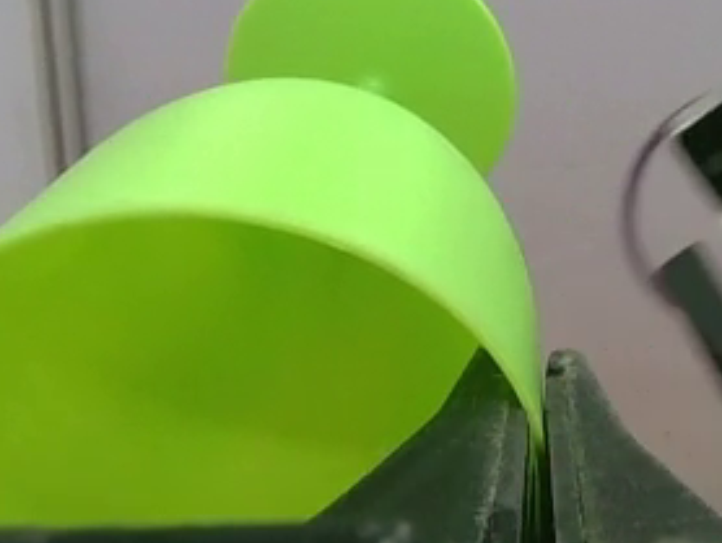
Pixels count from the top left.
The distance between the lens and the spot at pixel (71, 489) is 158 millimetres.
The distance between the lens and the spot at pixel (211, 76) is 901 millimetres.
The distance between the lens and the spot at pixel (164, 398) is 174 millimetres.
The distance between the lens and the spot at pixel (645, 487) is 89 millimetres.
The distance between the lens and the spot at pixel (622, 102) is 804 millimetres.
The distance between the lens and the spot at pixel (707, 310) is 364 millimetres.
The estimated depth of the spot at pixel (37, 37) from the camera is 891 millimetres.
